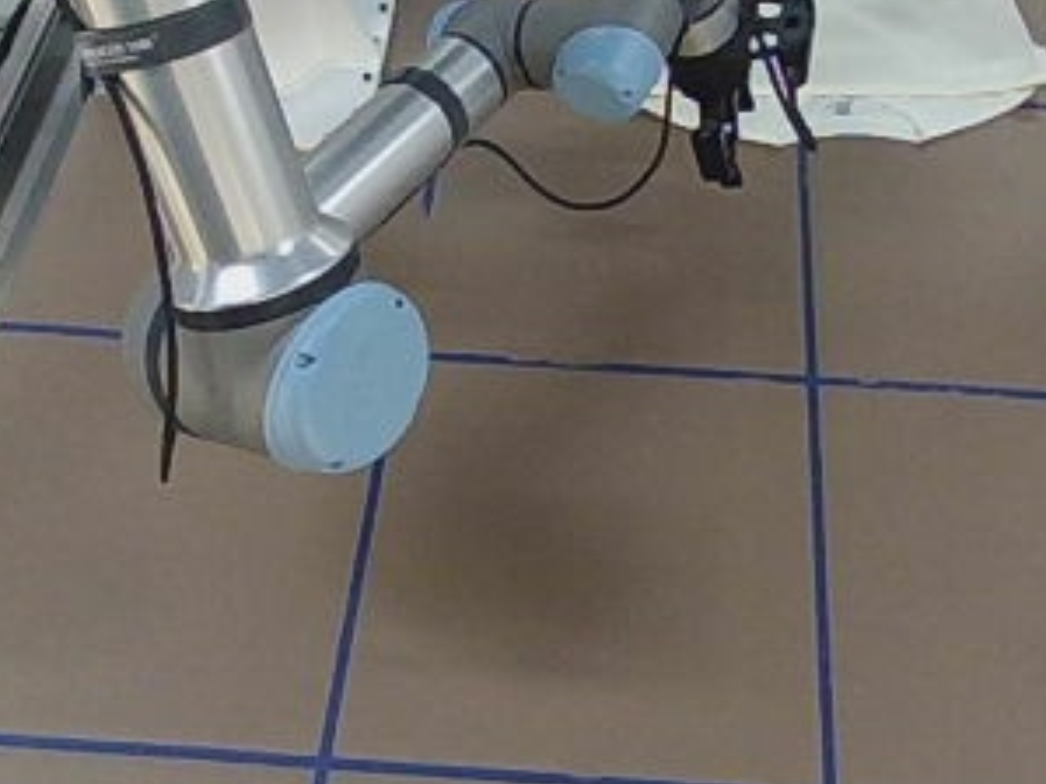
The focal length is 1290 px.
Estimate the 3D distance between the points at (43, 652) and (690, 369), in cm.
62.7
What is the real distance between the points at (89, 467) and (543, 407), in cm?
42.1
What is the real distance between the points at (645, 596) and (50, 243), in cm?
71.8
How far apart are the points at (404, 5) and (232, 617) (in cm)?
80.1
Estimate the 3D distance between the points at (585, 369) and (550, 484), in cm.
13.6
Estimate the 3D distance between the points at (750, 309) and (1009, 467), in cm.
29.0
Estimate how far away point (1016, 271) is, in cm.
131.4
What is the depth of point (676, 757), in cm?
102.6
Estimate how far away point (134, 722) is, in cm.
104.0
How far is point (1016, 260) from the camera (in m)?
1.325
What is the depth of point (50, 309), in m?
1.283
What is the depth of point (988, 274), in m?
1.319
